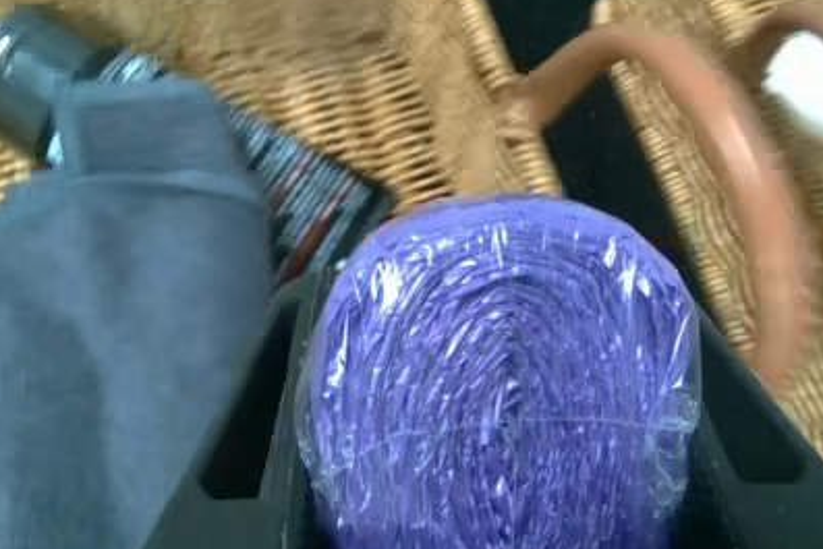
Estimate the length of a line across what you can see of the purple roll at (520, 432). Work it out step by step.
Physical size ≈ 4.8 cm
Edges: (299, 432), (693, 432)
Apparent size = 693 − 299 = 394 px
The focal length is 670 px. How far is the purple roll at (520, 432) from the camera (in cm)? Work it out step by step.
Depth = focal length × physical size / apparent size = 670 × 4.8 / 394 = 8.2 cm
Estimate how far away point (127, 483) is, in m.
0.165
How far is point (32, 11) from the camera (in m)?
0.203
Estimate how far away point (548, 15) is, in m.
0.299
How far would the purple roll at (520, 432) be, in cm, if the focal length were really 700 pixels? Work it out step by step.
Depth = focal length × physical size / apparent size = 700 × 4.8 / 394 = 8.5 cm
